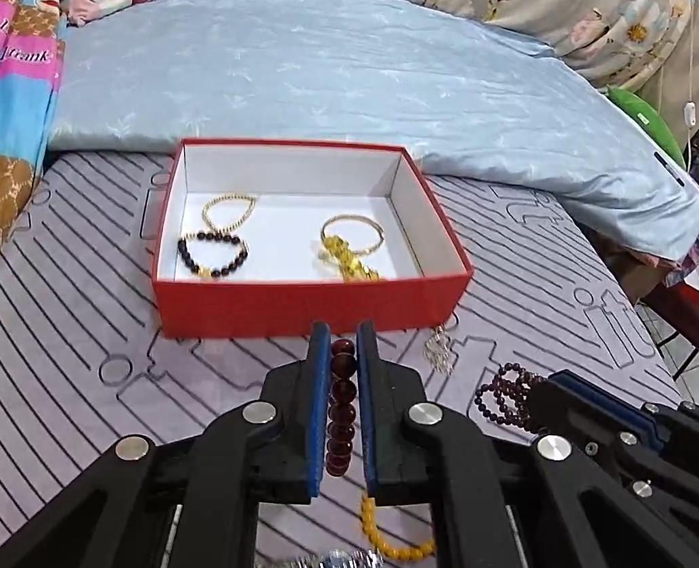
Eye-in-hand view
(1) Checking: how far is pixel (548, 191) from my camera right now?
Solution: about 55.7 centimetres
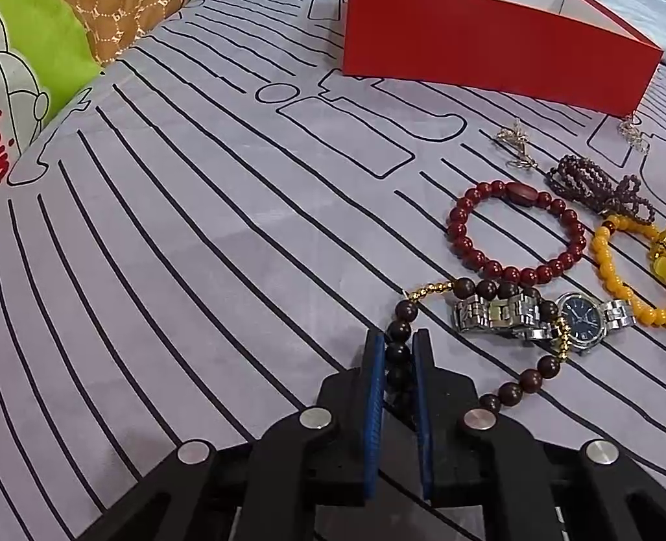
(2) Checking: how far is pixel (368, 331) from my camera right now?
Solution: about 12.2 centimetres
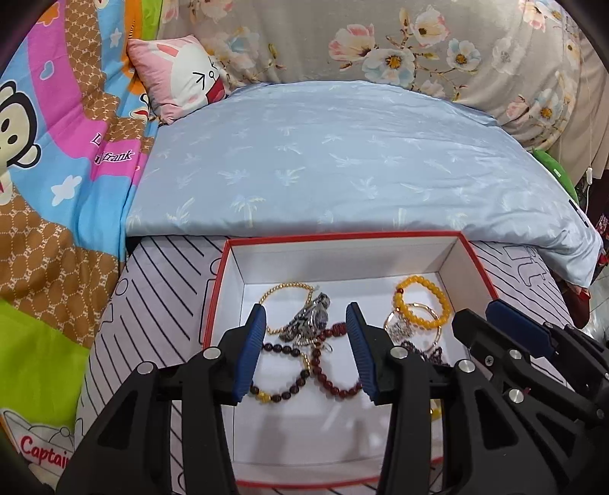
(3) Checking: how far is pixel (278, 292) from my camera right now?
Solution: about 22.9 centimetres
